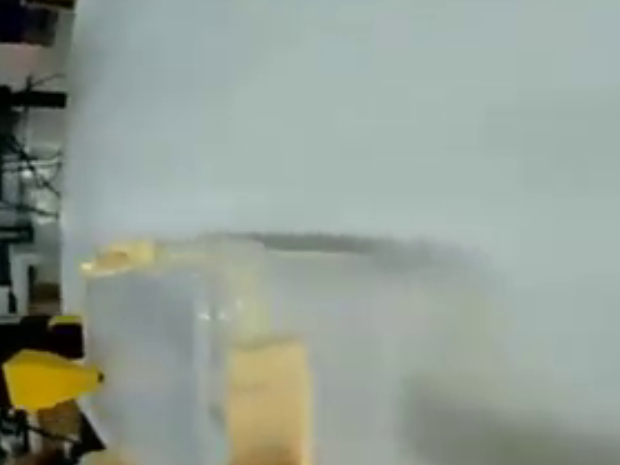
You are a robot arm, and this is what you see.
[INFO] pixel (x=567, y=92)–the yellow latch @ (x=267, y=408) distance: 11.8 cm
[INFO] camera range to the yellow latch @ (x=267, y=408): 11.0 cm
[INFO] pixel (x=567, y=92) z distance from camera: 11.4 cm
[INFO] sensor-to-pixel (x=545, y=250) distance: 12.1 cm
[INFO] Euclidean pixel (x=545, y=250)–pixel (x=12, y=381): 23.4 cm
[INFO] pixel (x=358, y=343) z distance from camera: 17.9 cm
